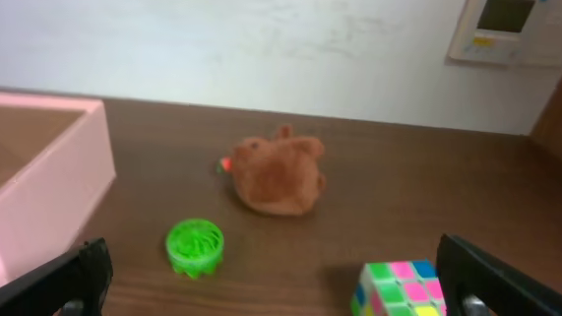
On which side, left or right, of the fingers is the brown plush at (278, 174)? That's right.
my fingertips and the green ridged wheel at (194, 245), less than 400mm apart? yep
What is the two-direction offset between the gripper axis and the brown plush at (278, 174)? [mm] The in-plane displacement from the gripper axis to the brown plush at (278, 174) amounts to 13mm to the right and 108mm down.
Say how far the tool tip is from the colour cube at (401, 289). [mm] approx 189mm
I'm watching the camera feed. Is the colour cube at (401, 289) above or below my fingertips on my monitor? In the picture, the colour cube at (401, 289) is below the fingertips.
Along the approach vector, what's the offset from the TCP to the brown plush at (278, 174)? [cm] About 22.6cm.
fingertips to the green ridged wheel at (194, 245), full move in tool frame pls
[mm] Go 66mm to the left, 142mm down and 155mm forward.
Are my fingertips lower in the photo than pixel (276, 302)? Nope.
